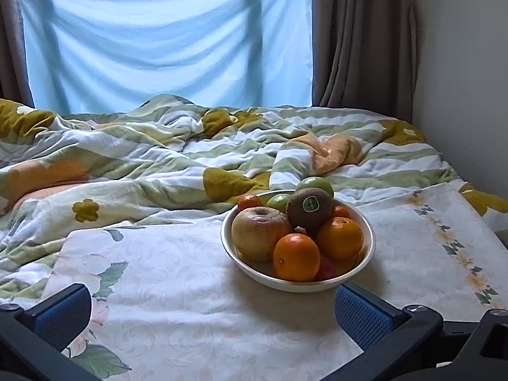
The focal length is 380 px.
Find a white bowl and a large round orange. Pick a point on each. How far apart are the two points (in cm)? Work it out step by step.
White bowl: pixel (256, 270), depth ≈ 40.8 cm
Large round orange: pixel (295, 257), depth ≈ 39.2 cm
Offset across the image ≈ 4.3 cm
Depth offset = 40.8 − 39.2 = 1.6 cm
Straight-line distance = √(offset across the image² + depth offset²) = √(4.3² + 1.6²) = 4.6 cm
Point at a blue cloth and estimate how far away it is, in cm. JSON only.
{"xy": [213, 36], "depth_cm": 152.4}
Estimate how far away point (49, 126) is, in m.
1.070
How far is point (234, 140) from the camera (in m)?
1.212
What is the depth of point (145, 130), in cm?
118.9
